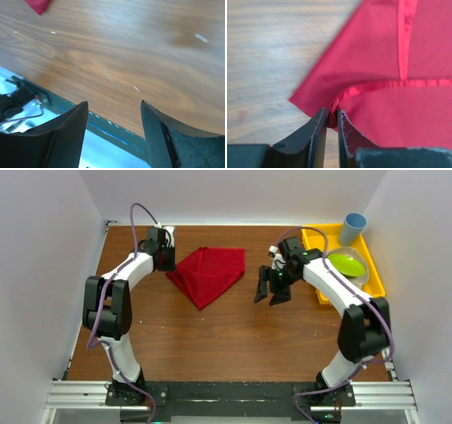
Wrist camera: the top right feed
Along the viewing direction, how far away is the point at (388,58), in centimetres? Maybe 20.0 cm.
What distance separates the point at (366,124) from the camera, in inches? Roughly 8.3 in.
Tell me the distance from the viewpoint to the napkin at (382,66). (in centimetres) The camera is 20.1 cm from the napkin at (382,66).
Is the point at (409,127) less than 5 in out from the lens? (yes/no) no
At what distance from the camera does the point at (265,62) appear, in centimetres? I'd say 19.0 cm.
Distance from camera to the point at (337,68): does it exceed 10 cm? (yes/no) yes
